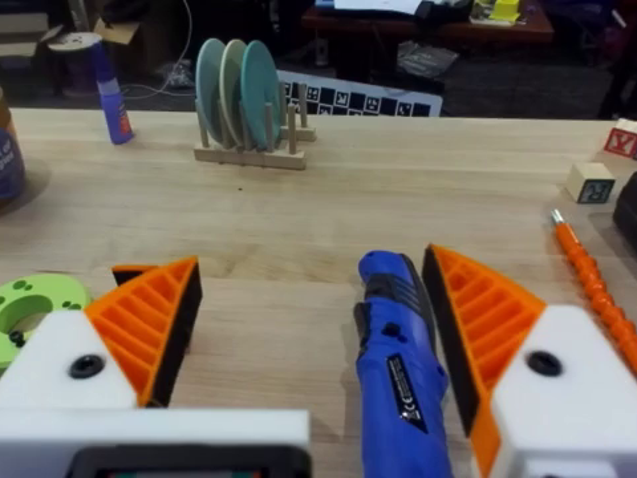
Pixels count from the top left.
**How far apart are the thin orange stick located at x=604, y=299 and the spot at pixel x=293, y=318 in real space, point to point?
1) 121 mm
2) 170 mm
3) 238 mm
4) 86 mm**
3

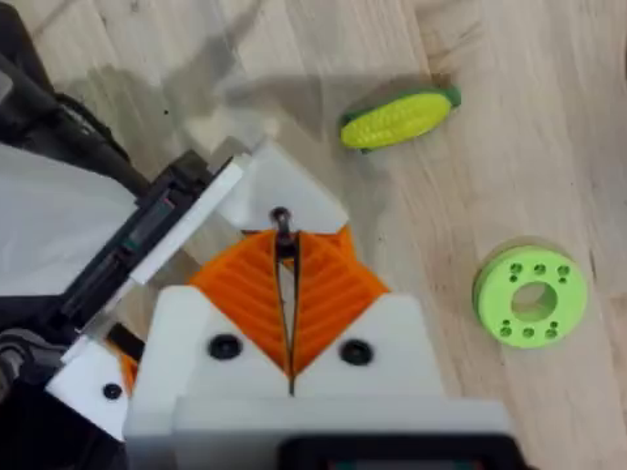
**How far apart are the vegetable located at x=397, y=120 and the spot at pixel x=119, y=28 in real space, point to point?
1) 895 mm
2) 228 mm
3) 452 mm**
2

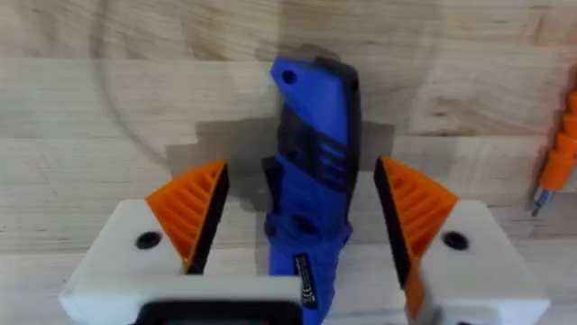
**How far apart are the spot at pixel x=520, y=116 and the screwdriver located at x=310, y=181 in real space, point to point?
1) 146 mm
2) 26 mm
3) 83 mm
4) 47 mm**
1

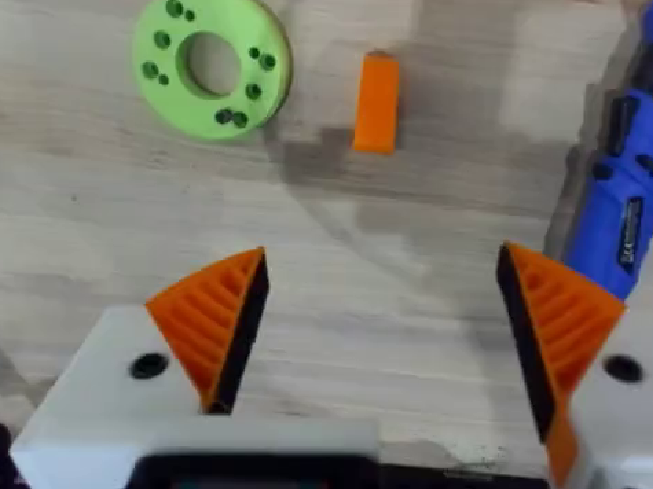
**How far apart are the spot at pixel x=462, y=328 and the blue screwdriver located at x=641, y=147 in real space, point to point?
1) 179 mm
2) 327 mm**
1

